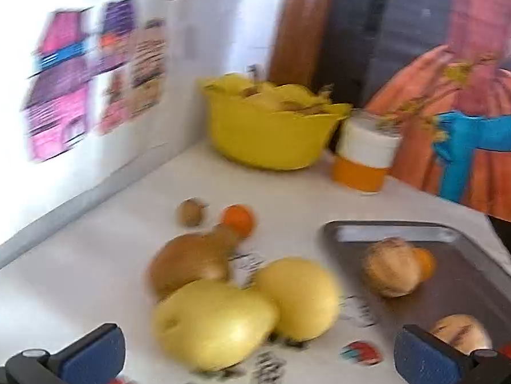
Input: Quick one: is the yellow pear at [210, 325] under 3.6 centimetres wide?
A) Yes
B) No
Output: B) No
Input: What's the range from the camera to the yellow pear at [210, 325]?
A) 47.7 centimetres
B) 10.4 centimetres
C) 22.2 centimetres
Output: C) 22.2 centimetres
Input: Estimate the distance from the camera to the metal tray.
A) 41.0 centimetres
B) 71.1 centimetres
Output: A) 41.0 centimetres
